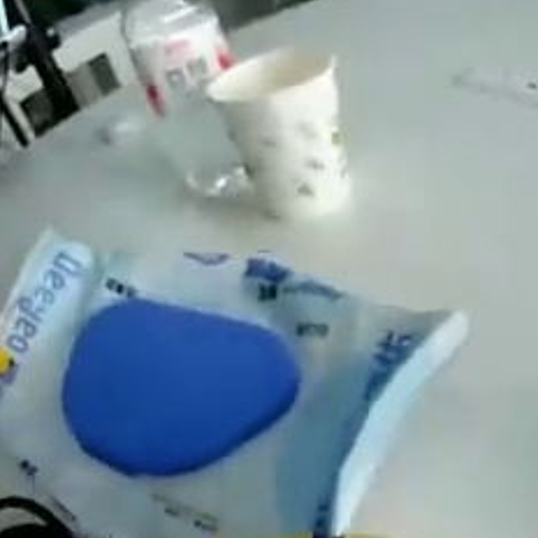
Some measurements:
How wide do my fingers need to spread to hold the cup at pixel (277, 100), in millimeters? 52 millimeters
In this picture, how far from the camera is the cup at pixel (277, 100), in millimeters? 210 millimeters
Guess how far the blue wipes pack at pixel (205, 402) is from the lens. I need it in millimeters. 176 millimeters
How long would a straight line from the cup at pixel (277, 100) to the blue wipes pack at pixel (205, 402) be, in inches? 5.4 inches
